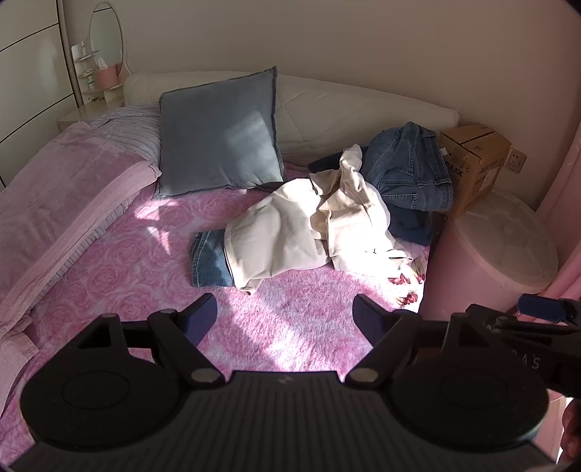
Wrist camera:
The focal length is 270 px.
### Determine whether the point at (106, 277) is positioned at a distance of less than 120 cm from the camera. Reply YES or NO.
YES

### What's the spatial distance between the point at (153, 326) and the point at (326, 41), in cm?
roughly 105 cm

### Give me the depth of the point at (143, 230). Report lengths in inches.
roughly 29 in

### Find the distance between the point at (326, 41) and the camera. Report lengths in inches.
roughly 31 in

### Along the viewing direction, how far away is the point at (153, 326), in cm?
roughly 9 cm

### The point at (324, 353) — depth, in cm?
roughly 50 cm

